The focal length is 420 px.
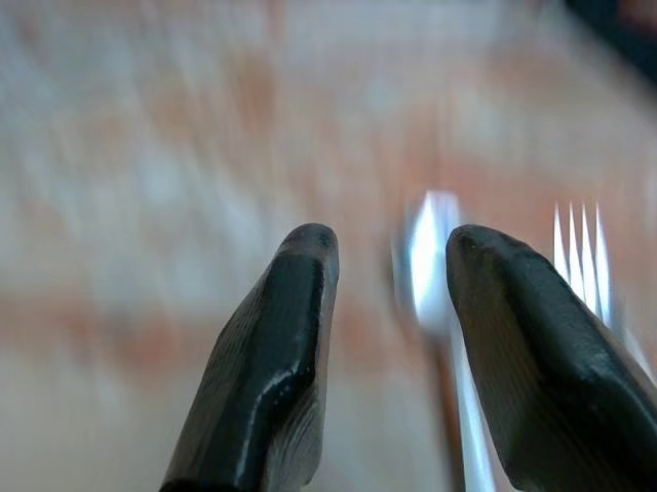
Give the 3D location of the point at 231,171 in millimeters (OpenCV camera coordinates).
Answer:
(-58, -43, 254)

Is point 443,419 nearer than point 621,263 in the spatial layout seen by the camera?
Yes

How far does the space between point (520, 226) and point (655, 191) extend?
92 mm

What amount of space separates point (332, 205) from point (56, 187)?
162 millimetres

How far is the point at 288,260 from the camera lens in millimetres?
75

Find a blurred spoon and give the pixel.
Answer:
(431, 256)

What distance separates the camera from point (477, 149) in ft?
0.89

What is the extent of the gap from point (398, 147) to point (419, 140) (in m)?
0.02

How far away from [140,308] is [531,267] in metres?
0.16

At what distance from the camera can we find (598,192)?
23.6cm

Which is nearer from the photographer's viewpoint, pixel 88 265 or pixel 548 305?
pixel 548 305

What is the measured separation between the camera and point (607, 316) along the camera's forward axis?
0.557 ft

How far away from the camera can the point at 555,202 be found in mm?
229

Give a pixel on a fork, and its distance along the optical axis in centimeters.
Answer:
(583, 246), 20.1 centimeters

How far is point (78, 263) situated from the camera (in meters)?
0.20

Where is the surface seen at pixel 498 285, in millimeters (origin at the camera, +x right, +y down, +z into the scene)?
(30, 8, 72)

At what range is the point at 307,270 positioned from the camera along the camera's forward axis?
0.07 m

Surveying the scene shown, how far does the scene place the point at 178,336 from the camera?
0.17 meters

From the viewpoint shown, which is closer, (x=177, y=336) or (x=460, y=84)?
(x=177, y=336)
